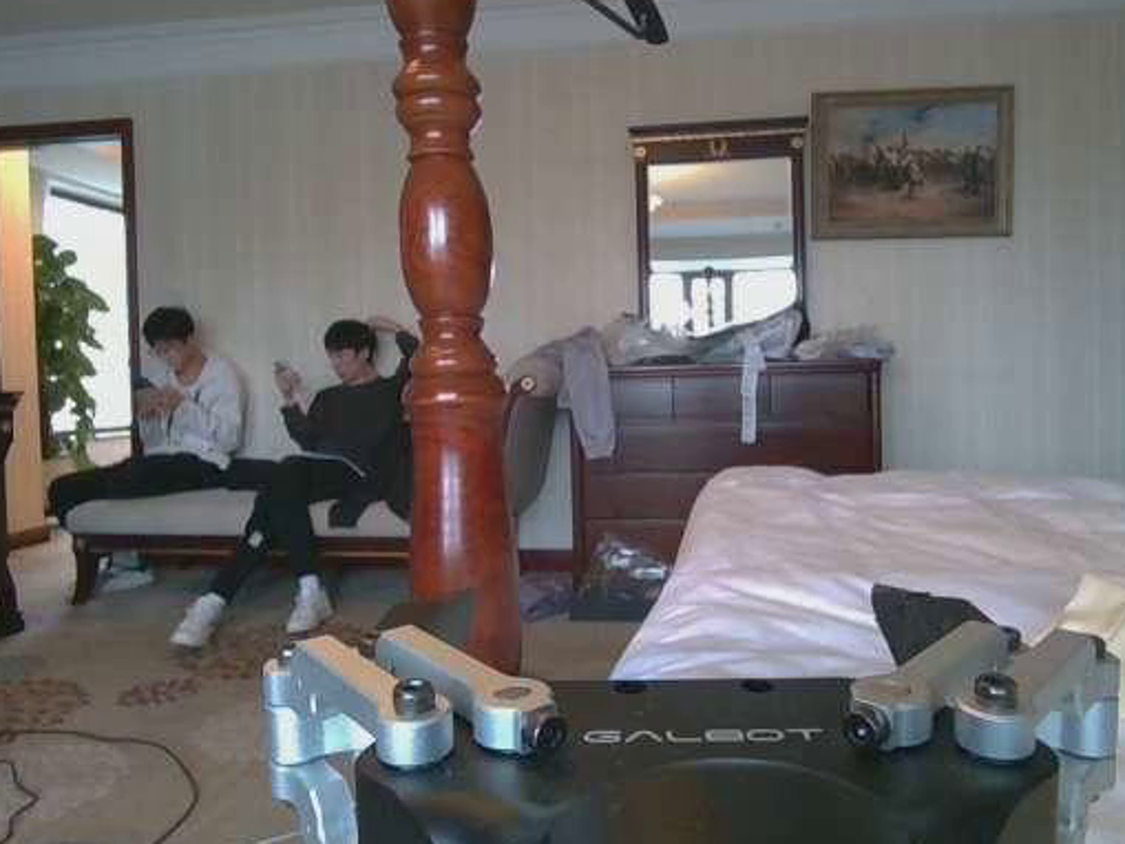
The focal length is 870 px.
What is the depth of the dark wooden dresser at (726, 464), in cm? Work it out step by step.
Actual span ≈ 114.1 cm
Opposite edges: (574, 470), (881, 458)
Span in the image = √((881 − 574)² + (470 − 458)²) = 307 px
Distance = focal length × actual span ÷ span in the image = 870 × 114.1 ÷ 307 = 323.3 cm
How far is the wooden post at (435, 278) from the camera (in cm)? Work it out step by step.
Actual span ≈ 7.0 cm
Opposite edges: (406, 280), (489, 275)
Span in the image = √((489 − 406)² + (280 − 275)²) = 83 px
Distance = focal length × actual span ÷ span in the image = 870 × 7.0 ÷ 83 = 73.4 cm
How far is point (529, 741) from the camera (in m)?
0.125
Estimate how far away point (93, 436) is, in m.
5.195
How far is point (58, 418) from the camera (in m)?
5.121
